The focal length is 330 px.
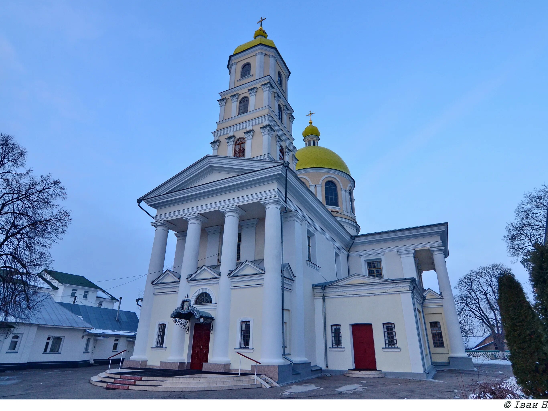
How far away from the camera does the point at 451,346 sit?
18.5 meters

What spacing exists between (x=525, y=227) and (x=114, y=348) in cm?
3051

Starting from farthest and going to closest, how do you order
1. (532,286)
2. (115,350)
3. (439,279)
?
(115,350), (439,279), (532,286)

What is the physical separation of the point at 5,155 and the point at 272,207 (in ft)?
34.2

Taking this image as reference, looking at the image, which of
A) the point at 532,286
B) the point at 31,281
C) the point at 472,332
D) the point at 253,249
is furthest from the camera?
the point at 472,332

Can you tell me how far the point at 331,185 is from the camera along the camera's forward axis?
1077 inches

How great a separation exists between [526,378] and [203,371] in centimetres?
1012

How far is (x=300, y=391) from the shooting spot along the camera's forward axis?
998 cm

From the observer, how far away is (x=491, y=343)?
1795 inches

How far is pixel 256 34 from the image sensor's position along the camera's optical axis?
966 inches

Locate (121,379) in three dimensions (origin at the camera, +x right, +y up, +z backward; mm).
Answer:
(-4974, -5673, -10821)

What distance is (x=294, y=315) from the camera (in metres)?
13.7

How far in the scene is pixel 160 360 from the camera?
14.4 metres

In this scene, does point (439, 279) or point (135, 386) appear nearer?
point (135, 386)

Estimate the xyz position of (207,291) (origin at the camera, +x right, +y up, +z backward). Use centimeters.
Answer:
(-289, -377, -1446)

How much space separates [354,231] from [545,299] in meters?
20.5

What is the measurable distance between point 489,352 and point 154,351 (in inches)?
1307

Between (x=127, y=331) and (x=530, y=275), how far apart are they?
1130 inches

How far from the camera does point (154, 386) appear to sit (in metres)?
10.1

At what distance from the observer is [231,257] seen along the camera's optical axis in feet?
46.8

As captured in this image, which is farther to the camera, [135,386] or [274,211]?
[274,211]

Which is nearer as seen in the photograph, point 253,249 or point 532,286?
point 532,286

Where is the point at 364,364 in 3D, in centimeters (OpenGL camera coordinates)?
(389, -679, -1404)
